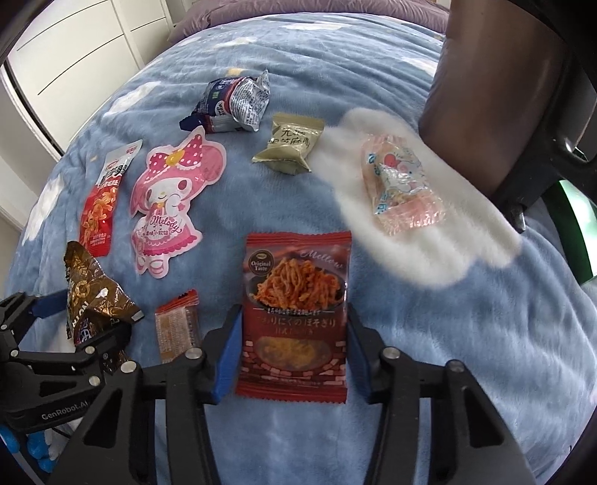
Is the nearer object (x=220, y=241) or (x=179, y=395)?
(x=179, y=395)

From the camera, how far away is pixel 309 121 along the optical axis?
155 millimetres

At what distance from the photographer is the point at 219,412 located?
0.095 meters

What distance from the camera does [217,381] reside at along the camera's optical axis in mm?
66

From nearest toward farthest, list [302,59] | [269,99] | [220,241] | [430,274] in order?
[430,274] < [220,241] < [269,99] < [302,59]

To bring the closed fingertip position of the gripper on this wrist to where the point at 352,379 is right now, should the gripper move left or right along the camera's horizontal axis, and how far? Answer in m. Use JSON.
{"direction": "right", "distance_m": 0.028}

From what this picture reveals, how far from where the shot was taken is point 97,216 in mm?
157

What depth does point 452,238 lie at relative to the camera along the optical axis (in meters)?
0.113

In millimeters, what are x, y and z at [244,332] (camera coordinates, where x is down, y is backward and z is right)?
(41, -106, -23)

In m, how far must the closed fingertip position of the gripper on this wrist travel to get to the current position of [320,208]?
0.062

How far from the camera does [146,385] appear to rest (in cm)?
6.0

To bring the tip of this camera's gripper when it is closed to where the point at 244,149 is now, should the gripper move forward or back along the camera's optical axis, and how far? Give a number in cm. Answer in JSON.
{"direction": "forward", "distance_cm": 2.8}

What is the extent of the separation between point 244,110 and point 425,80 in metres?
0.237

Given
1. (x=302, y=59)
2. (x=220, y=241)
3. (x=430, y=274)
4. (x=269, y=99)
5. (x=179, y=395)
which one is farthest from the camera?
(x=302, y=59)

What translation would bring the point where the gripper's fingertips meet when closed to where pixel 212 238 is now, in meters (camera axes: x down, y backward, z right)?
(-0.043, -0.003, -0.048)

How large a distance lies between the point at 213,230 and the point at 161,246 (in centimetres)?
4.1

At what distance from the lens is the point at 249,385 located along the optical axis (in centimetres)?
10.0

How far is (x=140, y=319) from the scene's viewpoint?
123 millimetres

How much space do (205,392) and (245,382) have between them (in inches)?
1.76

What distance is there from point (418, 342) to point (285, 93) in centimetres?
22.8

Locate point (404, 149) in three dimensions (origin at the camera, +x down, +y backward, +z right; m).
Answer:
(-0.067, -0.130, 0.076)

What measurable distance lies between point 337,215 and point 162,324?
0.387 feet

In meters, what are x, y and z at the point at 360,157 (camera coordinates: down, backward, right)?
(-0.063, -0.144, 0.048)

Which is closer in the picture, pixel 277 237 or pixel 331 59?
pixel 277 237

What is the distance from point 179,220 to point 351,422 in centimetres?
15.6

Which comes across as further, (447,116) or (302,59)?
(302,59)

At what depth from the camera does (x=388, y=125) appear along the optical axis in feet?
0.501
